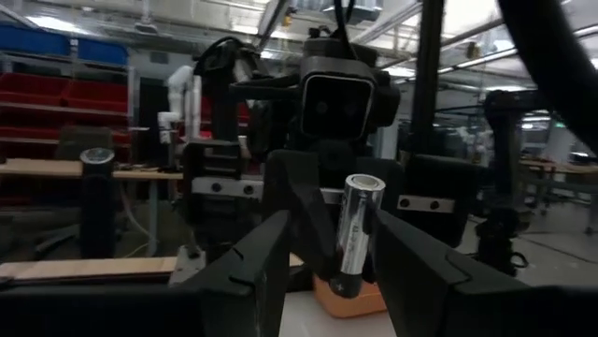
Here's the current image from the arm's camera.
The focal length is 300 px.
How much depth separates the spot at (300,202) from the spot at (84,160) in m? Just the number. 1.16
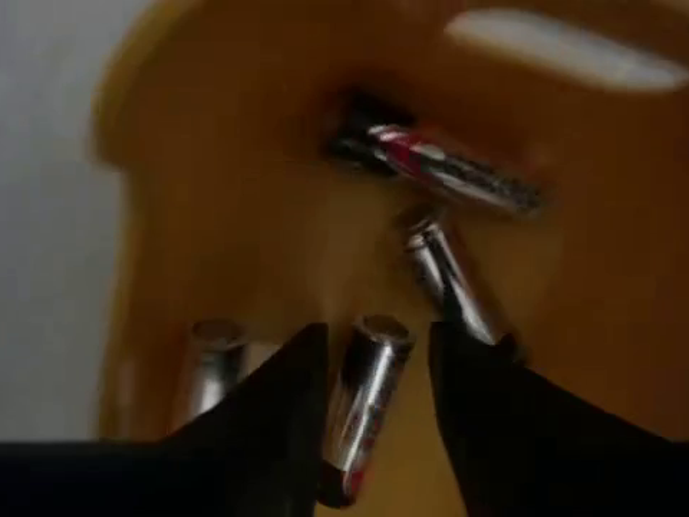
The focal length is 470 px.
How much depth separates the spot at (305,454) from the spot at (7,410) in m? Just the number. 0.03
